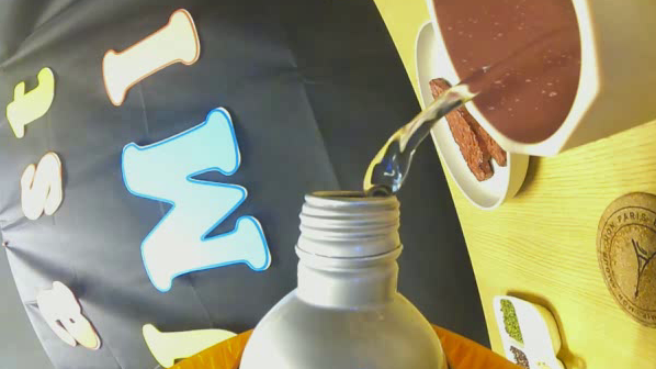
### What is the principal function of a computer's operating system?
It manages the computer's hardware and provides services on which other programs run.

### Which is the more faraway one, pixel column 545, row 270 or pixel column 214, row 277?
pixel column 214, row 277

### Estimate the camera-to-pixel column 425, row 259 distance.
roughly 58.8 cm

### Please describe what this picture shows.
A clear liquid is being poured from a white container into an open silver bottle, with colorful letter cutouts on a black backdrop to the left and dishes of food on a light wooden surface to the right.

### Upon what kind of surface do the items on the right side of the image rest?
A light yellowish wooden tabletop

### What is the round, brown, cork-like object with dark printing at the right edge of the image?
It appears to be a cork coaster

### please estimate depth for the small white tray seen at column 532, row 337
roughly 28.2 cm

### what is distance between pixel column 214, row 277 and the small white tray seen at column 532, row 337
roughly 55.6 cm

